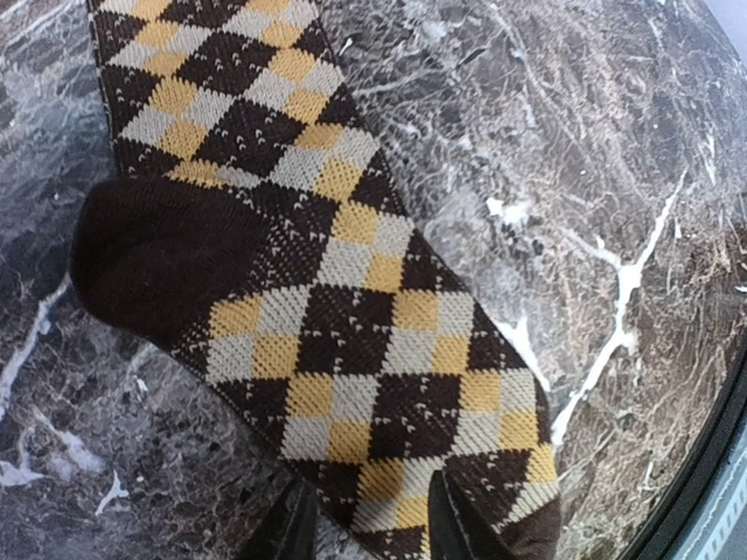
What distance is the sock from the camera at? 10.4 cm from the camera.
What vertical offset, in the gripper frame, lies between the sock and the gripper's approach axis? Shift 5.4 cm up to line up.
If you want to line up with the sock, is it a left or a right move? Confirmed: left.
